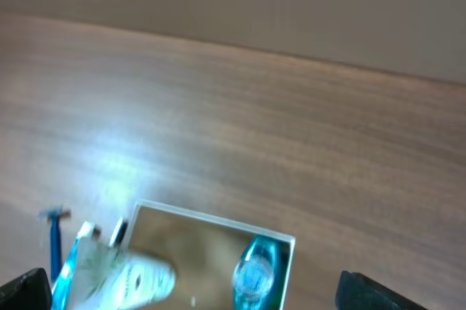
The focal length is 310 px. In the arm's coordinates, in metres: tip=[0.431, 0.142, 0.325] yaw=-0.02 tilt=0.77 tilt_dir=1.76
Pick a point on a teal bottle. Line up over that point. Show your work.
Teal bottle: at (256, 282)
Going straight down, the gripper lands at: (241, 278)
Offset right in the picture ≈ 0.011 m
Offset up in the picture ≈ -0.003 m
Picture right, in the arm's axes = (cos(yaw), sin(yaw)) = (cos(-0.02), sin(-0.02)) = (1.000, -0.020)
Picture up, in the arm's axes = (-sin(yaw), cos(yaw)) = (0.020, 1.000)
Move = offset right · picture right + offset up · picture up = 0.011 · (1.000, -0.020) + (-0.003) · (0.020, 1.000) = (0.011, -0.003) m
Target = tip + move = (0.431, 0.142) + (0.011, -0.003) = (0.442, 0.139) m
Length of the move = √(0.011² + (-0.003)²) = 0.011 m
Lined up already (within 0.02 m)? 0.011 < 0.02, so yes
